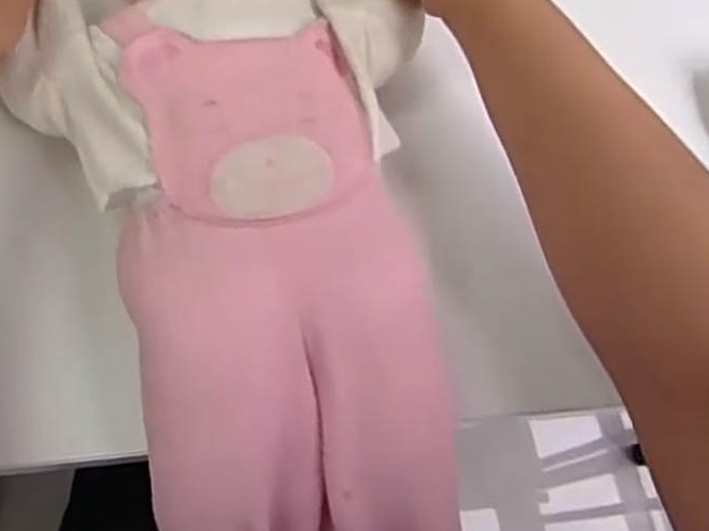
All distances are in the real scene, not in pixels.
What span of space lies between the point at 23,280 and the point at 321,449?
0.613 feet

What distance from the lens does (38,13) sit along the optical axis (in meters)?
0.399

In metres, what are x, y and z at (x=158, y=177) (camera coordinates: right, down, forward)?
(-0.096, -0.043, 0.356)

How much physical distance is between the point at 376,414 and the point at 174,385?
0.096m

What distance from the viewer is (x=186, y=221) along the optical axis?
34.6 cm

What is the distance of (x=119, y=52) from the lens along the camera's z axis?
1.235 feet

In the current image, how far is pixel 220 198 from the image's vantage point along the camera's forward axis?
0.349 m

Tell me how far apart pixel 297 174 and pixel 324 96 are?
5.0cm

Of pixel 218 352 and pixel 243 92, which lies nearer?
pixel 218 352

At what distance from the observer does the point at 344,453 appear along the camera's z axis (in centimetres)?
35.9

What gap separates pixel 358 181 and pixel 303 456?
5.30 inches

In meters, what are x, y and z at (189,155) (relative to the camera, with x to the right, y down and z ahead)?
(-0.081, -0.054, 0.356)

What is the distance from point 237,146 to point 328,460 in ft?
0.506

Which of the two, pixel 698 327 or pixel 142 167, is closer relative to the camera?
pixel 698 327

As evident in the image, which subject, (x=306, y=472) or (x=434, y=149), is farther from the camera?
(x=434, y=149)

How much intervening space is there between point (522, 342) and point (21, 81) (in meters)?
0.315

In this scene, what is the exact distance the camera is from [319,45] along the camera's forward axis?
0.404m

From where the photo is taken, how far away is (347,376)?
1.169ft

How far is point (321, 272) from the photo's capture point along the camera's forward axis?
1.161 feet

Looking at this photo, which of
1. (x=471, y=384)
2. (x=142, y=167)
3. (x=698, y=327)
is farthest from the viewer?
(x=471, y=384)

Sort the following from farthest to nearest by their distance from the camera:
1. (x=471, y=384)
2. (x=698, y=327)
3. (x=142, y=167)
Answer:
(x=471, y=384) → (x=142, y=167) → (x=698, y=327)

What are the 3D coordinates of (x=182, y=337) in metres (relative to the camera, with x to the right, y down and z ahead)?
(-0.077, 0.032, 0.330)

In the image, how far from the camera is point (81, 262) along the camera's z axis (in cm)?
38.8
